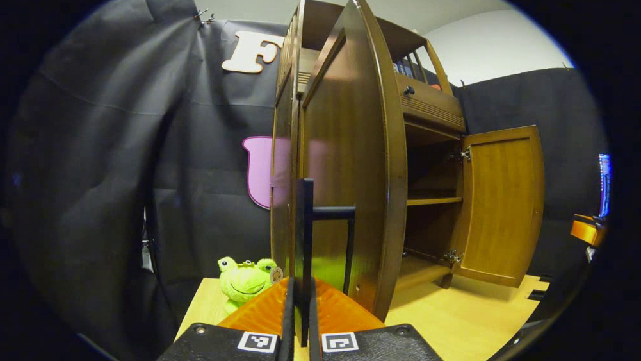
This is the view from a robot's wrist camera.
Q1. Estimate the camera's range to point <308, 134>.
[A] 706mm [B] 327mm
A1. B

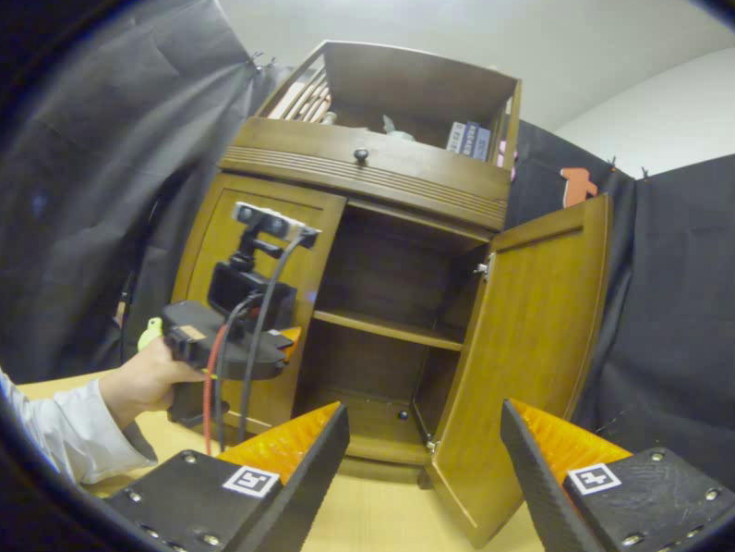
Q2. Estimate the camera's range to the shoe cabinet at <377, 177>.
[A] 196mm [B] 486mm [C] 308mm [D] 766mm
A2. B

